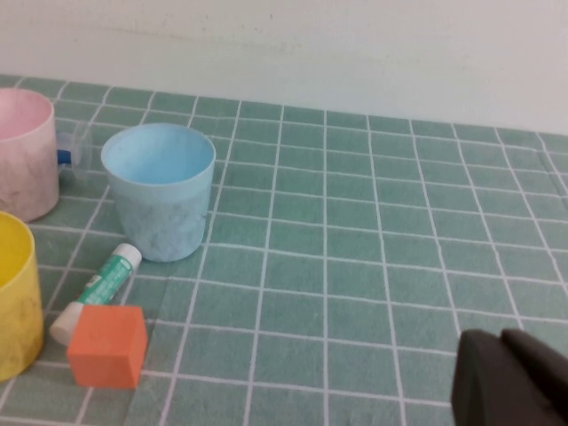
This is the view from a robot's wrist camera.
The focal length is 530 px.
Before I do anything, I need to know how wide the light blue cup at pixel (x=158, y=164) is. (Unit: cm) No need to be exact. 7cm.
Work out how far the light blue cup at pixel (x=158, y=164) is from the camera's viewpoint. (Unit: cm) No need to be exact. 42cm.
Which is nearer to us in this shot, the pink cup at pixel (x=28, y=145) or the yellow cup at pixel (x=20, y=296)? The yellow cup.
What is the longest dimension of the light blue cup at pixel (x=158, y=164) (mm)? 105mm.
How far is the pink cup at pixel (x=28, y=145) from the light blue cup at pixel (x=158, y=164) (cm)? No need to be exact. 9cm.
